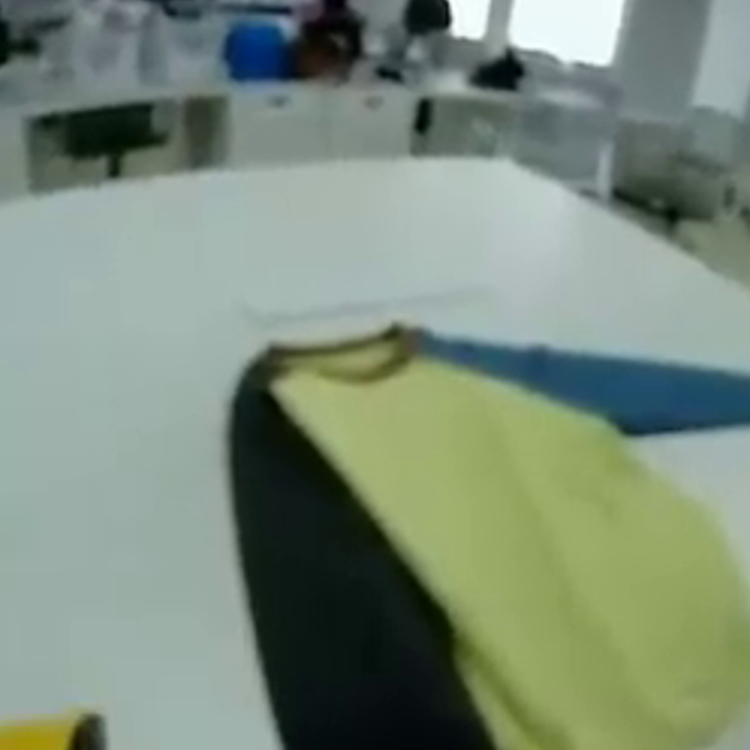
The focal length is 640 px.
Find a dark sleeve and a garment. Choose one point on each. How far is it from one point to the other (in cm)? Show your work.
Dark sleeve: pixel (384, 736), depth ≈ 28.9 cm
Garment: pixel (612, 640), depth ≈ 35.3 cm
Offset in the image plane ≈ 13.2 cm
Depth offset = 35.3 − 28.9 = 6.4 cm
Total distance = √(offset in the image plane² + depth offset²) = √(13.2² + 6.4²) = 14.7 cm
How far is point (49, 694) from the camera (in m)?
0.275
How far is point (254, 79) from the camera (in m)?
2.165
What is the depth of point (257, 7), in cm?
464.2
